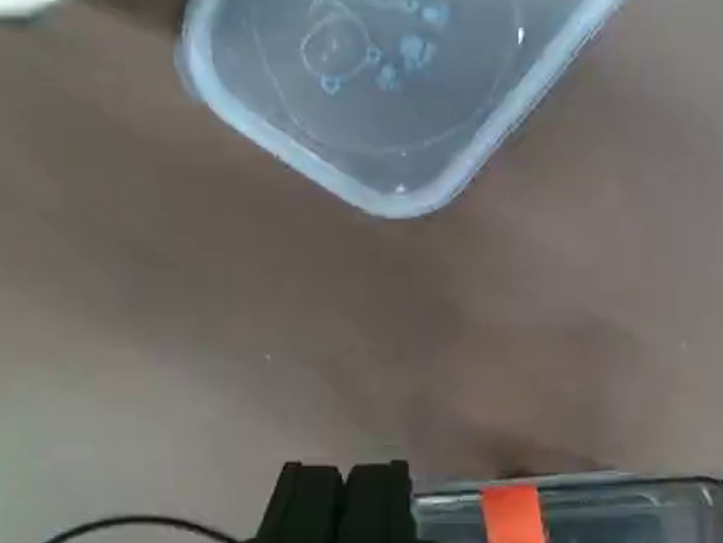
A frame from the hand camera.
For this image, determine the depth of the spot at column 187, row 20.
Roughly 225mm.
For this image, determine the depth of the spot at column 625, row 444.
Roughly 302mm.
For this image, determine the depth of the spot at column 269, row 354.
Roughly 302mm.
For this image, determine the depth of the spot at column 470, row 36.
Roughly 214mm.
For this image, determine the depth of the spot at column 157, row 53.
Roughly 234mm.
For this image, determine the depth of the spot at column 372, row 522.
Roughly 118mm.
